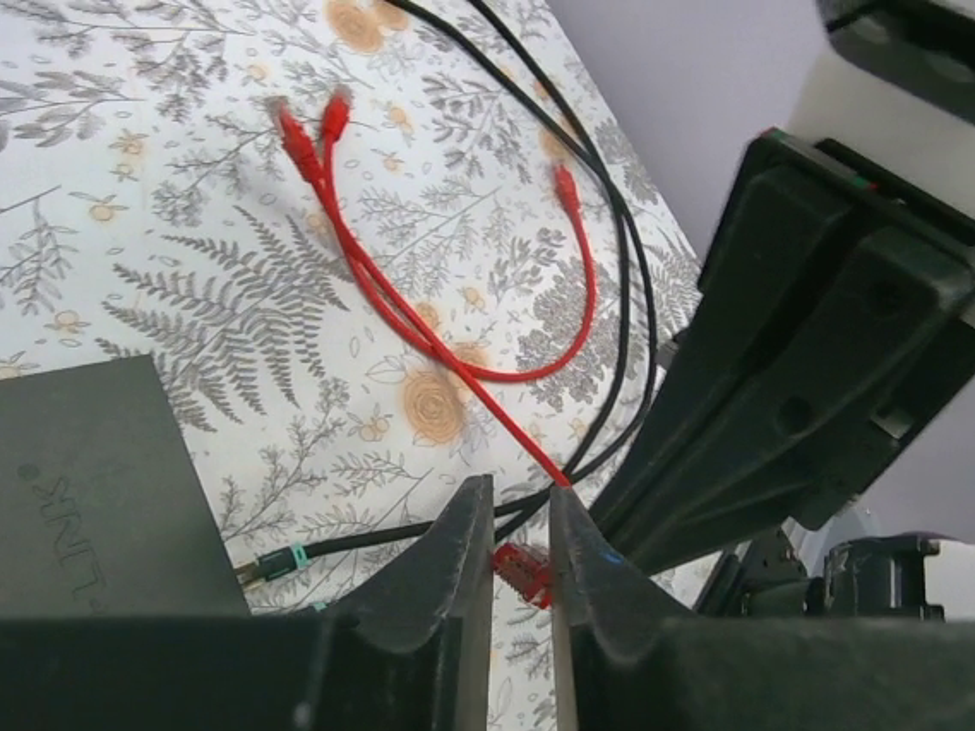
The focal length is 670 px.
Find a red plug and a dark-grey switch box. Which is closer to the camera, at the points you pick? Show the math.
Red plug: at (299, 144), depth ≈ 37.6 cm
Dark-grey switch box: at (105, 529), depth ≈ 24.8 cm
Compare the depths: 24.8 < 37.6
Answer: dark-grey switch box
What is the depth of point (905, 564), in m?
0.432
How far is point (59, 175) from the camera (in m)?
0.296
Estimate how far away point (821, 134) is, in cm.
16.1
